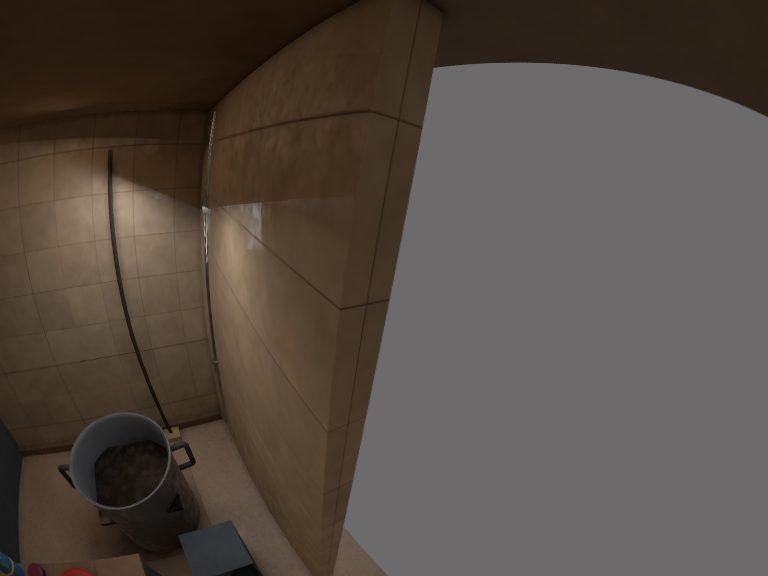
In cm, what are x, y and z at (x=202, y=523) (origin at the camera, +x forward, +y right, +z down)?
(132.0, -123.1, 159.7)

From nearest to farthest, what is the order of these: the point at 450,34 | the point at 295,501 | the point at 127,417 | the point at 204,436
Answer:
the point at 450,34 → the point at 295,501 → the point at 127,417 → the point at 204,436

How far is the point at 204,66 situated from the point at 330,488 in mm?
1249

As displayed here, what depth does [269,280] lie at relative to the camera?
0.663 m

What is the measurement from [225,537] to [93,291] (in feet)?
5.493

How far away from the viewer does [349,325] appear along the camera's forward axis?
0.464 m

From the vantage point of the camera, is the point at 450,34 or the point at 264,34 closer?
the point at 450,34

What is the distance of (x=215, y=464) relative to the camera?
1812 mm

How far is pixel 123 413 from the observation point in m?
1.242

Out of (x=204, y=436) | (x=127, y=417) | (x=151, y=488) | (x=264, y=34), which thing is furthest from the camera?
(x=204, y=436)

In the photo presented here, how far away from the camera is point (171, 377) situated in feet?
6.126

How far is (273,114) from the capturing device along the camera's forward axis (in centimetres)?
57.5

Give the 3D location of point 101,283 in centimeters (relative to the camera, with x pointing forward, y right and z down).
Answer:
(131.1, -180.2, -2.9)

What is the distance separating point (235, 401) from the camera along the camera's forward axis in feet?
4.652

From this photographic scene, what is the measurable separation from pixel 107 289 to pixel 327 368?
6.217 feet

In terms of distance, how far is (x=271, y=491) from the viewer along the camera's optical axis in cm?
125.5

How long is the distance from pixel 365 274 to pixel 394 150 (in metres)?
0.185

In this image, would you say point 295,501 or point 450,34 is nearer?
point 450,34

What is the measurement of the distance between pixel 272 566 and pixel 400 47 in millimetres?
2370

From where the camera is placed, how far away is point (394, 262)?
1.553 ft

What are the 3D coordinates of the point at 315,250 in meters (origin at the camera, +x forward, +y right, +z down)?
(0.474, -0.111, -0.061)

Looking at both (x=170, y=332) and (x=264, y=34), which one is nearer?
(x=264, y=34)

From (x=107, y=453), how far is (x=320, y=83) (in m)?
2.275
